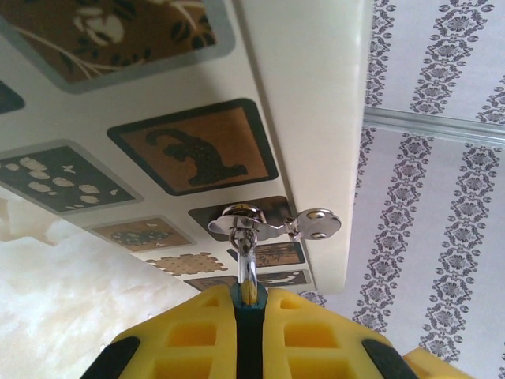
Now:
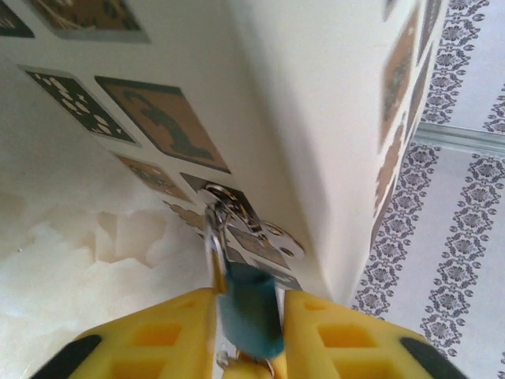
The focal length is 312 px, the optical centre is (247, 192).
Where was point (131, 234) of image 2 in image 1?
[25, 216]
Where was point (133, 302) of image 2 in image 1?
[37, 275]
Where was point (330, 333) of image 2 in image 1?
on the gripper
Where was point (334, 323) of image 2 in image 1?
on the gripper
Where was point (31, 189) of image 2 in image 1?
out of view
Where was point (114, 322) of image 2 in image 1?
on the gripper
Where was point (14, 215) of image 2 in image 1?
out of view
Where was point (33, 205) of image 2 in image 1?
out of view
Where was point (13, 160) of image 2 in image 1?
out of view
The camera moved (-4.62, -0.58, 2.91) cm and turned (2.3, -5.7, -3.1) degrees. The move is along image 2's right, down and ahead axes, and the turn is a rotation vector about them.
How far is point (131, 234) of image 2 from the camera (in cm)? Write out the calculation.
Same point in image 1: (25, 216)
Lens distortion: small
Without the rotation = (25, 216) rotated by (-2.3, 5.7, 3.1) degrees = (67, 216)
Parallax in x = 67 - 131 = -64 px
Pixels from centre = 67 - 247 = -180 px
Depth = (focal length * move right - pixels from centre * move ahead) / parallax = (312 * (-4.62) - (-180) * 2.91) / (-64) = (-1441.44 - (-523.8)) / (-64) = -917.64 / (-64) = 14.3 cm
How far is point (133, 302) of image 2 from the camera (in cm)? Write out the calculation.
Same point in image 1: (37, 275)
Lens distortion: small
Without the rotation = (37, 275) rotated by (-2.3, 5.7, 3.1) degrees = (73, 273)
Parallax in x = 73 - 133 = -60 px
Pixels from centre = 73 - 247 = -174 px
Depth = (focal length * move right - pixels from centre * move ahead) / parallax = (312 * (-4.62) - (-174) * 2.91) / (-60) = (-1441.44 - (-506.34)) / (-60) = -935.1 / (-60) = 15.6 cm
